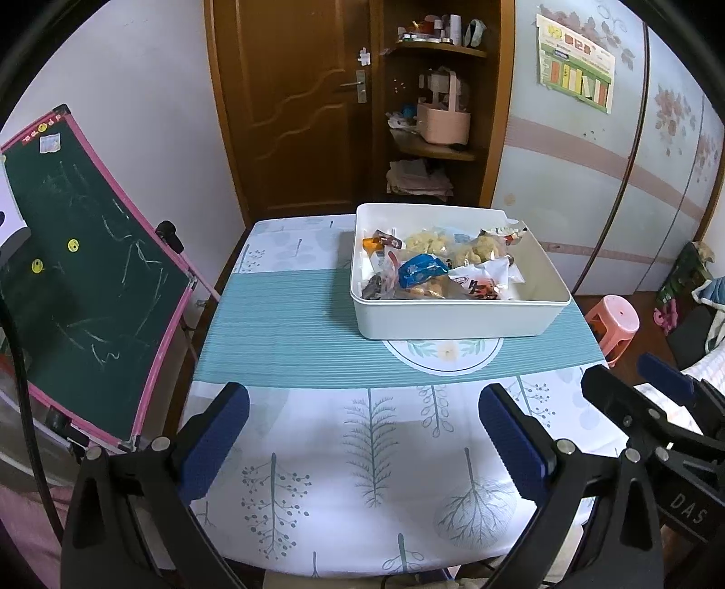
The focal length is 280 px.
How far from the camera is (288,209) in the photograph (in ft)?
5.411

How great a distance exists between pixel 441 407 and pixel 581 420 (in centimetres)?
21.6

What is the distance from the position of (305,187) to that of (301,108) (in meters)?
0.491

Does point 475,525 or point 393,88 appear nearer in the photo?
point 475,525

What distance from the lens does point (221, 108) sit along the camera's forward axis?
1104mm

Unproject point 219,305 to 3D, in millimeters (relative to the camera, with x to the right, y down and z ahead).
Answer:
(-245, -3, 440)

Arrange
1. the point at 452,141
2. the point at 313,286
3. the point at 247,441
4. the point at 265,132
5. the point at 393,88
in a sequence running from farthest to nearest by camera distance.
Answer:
1. the point at 265,132
2. the point at 393,88
3. the point at 452,141
4. the point at 313,286
5. the point at 247,441

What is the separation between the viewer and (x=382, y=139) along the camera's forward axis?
130.0 cm

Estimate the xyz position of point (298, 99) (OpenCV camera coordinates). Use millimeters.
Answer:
(-322, -1087, 1138)

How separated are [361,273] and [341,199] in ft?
4.296

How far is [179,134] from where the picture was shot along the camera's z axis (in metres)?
0.869

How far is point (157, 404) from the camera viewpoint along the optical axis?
0.820 meters

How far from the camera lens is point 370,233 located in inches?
20.08

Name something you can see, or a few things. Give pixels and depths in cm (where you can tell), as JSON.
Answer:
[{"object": "blue packet", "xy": [419, 268], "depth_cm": 37.6}, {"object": "table", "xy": [362, 475], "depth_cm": 26.4}, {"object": "green chalkboard easel", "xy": [81, 290]}, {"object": "white-and-red bag", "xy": [483, 278], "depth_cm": 36.0}, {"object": "white rectangular bin", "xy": [458, 323], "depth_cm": 34.4}]

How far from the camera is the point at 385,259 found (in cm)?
43.7

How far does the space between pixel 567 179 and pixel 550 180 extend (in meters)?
0.088

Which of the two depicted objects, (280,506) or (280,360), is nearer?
(280,506)

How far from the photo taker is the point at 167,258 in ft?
1.961
